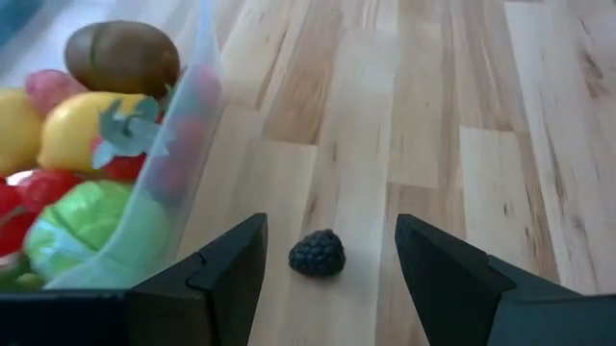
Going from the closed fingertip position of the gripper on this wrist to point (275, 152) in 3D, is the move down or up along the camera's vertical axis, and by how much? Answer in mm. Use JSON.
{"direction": "up", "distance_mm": 34}

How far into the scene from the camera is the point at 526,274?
6.6cm

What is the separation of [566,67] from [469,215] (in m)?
0.150

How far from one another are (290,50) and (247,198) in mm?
127

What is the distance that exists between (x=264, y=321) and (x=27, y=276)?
10.0cm

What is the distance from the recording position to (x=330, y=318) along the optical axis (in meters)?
0.147

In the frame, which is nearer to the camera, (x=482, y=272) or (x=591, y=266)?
(x=482, y=272)

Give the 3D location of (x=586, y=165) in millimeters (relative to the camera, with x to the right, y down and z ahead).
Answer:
(165, -6, 184)

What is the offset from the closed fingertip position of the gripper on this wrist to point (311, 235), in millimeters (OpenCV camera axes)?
(-10, 10, 41)

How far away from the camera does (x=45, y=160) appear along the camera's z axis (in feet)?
0.508

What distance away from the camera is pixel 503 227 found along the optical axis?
0.167 metres

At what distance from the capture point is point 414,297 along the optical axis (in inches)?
3.63

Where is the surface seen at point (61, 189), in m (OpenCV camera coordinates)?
(-0.119, 0.006, 0.147)

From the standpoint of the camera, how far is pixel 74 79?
0.174 metres

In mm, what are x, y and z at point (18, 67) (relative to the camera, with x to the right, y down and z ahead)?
(-225, -84, 239)

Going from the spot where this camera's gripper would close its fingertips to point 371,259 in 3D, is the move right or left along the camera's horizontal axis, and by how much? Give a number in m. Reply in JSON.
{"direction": "right", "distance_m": 0.021}

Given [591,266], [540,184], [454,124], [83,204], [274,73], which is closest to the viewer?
[83,204]

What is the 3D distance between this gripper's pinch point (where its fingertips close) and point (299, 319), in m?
0.064

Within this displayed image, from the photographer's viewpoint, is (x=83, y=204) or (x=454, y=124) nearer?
(x=83, y=204)

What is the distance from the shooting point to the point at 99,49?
6.78 inches

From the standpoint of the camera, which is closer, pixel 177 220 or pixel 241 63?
pixel 177 220

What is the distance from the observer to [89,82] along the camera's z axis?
0.575ft

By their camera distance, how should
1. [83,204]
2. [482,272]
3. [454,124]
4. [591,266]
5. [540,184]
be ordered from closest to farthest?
[482,272] < [83,204] < [591,266] < [540,184] < [454,124]

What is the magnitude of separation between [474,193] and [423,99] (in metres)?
0.073

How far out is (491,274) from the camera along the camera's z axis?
0.214 ft

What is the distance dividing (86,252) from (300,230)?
0.096 metres

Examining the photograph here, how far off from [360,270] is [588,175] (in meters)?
0.148
